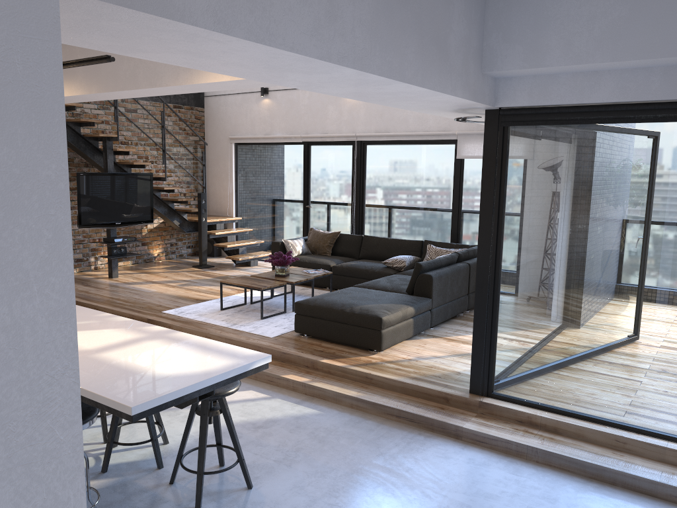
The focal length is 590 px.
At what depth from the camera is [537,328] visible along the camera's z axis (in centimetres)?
405

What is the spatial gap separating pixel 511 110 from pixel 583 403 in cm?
202

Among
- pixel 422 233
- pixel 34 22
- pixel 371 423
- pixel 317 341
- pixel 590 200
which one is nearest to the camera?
pixel 34 22

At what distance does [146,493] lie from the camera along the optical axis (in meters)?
3.31

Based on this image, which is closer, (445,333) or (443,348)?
(443,348)

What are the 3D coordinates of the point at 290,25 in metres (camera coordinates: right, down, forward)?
(-0.17, -0.86, 2.13)

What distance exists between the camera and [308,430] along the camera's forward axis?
4.14 meters

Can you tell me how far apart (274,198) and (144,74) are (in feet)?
17.8

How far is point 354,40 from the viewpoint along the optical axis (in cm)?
247

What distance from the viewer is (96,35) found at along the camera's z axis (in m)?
1.93

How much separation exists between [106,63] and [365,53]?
3.13 meters

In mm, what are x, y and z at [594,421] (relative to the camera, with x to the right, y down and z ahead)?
(1697, 1053, 3893)

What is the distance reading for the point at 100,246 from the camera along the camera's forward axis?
30.1 ft

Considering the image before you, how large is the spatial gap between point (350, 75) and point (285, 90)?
7150 mm

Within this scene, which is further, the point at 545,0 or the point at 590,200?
the point at 590,200

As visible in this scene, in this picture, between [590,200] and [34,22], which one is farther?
[590,200]

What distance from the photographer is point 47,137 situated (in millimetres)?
634

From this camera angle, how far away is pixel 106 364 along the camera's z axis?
9.00 feet

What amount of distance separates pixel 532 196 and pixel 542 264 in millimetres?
467

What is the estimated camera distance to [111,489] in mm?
3354

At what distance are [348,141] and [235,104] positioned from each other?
7.92 feet

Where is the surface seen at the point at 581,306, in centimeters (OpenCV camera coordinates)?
(160, 29, 387)

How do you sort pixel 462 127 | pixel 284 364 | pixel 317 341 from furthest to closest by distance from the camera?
pixel 462 127
pixel 317 341
pixel 284 364
